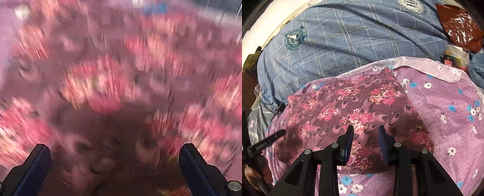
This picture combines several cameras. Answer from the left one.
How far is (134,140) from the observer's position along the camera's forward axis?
0.476 ft

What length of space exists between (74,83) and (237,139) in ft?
0.518

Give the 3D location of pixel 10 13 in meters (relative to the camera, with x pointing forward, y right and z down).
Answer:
(0.230, -0.157, -0.120)

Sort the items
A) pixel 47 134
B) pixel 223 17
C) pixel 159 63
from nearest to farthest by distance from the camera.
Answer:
1. pixel 47 134
2. pixel 159 63
3. pixel 223 17

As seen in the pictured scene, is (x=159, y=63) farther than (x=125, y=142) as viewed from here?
Yes

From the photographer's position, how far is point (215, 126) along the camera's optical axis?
0.166m

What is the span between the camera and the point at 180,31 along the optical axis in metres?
0.245

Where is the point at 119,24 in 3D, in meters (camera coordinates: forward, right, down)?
(0.224, -0.002, -0.088)

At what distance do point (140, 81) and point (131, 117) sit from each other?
0.127ft

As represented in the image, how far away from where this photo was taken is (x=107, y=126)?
0.147m

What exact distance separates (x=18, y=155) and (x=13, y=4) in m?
0.229

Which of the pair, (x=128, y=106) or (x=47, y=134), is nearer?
(x=47, y=134)

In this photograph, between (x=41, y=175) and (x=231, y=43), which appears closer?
(x=41, y=175)

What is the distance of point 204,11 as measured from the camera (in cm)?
28.8

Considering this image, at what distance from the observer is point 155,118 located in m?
0.159

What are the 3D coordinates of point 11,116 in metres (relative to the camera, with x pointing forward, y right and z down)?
(0.134, -0.084, 0.014)

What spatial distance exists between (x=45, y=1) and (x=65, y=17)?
0.031 m

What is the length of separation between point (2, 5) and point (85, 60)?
0.196 m

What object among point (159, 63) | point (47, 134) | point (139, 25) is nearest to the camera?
point (47, 134)

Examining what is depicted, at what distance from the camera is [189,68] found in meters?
0.210

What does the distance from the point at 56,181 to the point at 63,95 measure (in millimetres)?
67

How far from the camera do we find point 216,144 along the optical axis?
0.512 feet

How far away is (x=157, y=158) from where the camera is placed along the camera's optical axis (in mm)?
141
